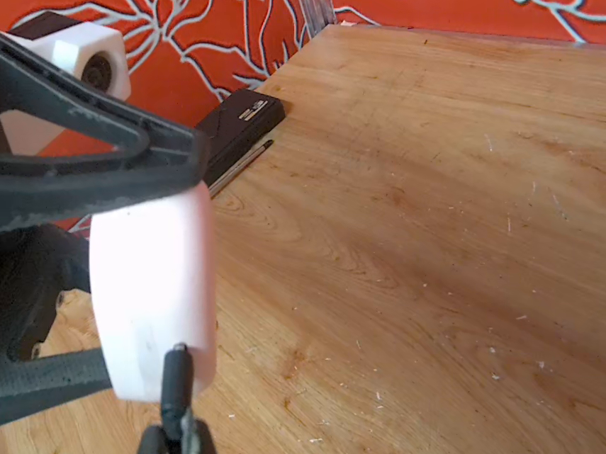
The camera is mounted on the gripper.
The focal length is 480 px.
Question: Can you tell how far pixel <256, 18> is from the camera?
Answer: 722 mm from the camera.

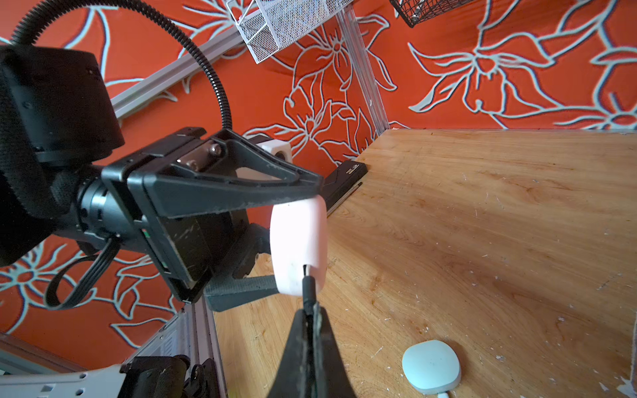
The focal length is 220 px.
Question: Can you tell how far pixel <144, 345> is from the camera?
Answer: 545 mm from the camera.

